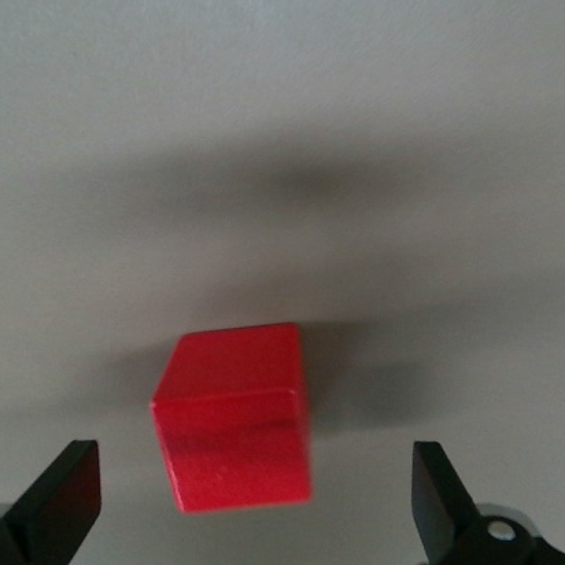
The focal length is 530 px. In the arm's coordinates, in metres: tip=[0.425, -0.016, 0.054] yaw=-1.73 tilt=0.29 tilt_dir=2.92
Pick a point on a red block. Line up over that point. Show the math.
Red block: pixel (229, 401)
Where the gripper would land: (262, 409)
Offset right in the picture ≈ -0.012 m
Offset up in the picture ≈ 0.003 m
Picture right, in the arm's axes = (cos(yaw), sin(yaw)) = (cos(-1.73), sin(-1.73)) = (-0.159, -0.987)
Picture up, in the arm's axes = (-sin(yaw), cos(yaw)) = (0.987, -0.159)
Move = offset right * picture right + offset up * picture up = -0.012 * (-0.159, -0.987) + 0.003 * (0.987, -0.159) = (0.005, 0.011) m
New position = tip + move = (0.425, -0.016) + (0.005, 0.011) = (0.430, -0.005) m
Length of the move = sqrt(0.005^2 + 0.011^2) = 0.012 m
Lined up already (within 0.02 m)? 0.012 < 0.02, so yes
